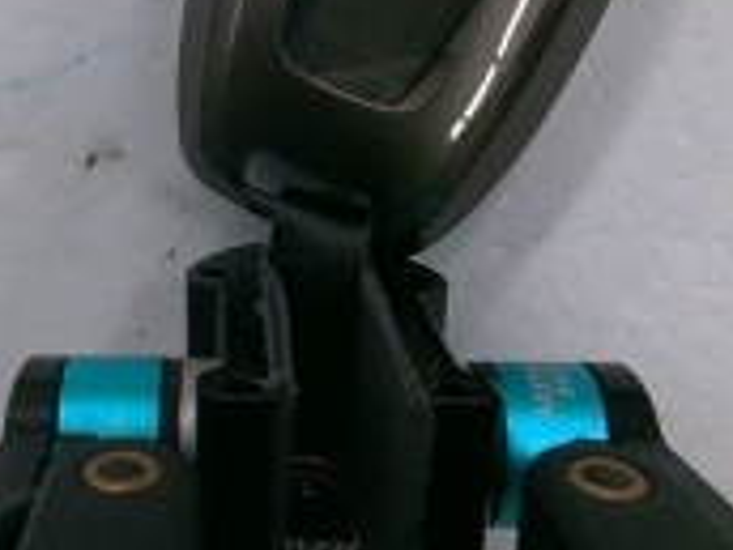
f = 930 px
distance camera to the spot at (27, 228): 11 cm
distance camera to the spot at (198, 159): 9 cm
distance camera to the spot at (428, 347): 8 cm
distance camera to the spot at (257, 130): 9 cm
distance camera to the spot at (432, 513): 7 cm
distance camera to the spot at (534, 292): 11 cm
